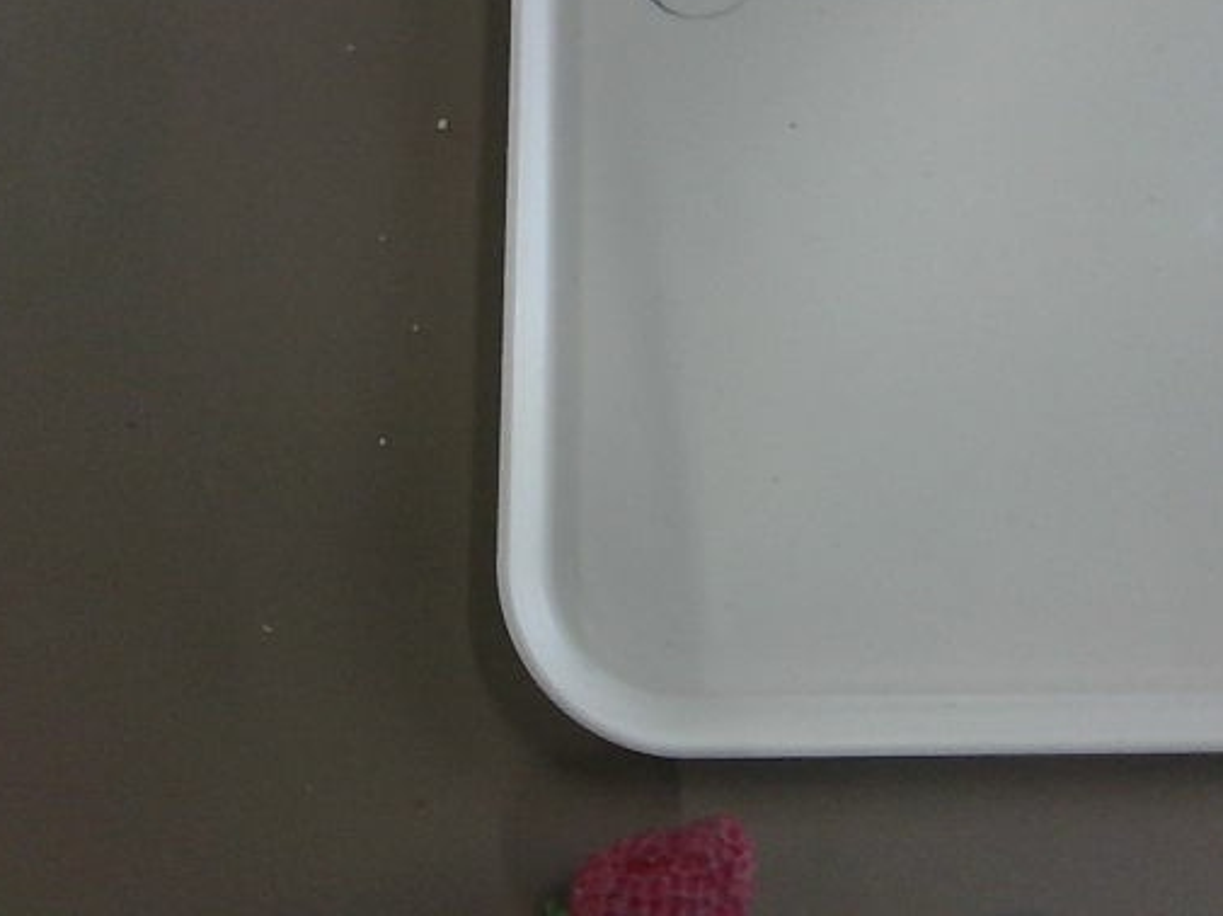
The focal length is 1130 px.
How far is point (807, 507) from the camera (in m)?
0.226
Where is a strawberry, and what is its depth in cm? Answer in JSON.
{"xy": [693, 868], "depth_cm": 20.0}
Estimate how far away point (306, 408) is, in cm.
22.8
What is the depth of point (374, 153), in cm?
24.4
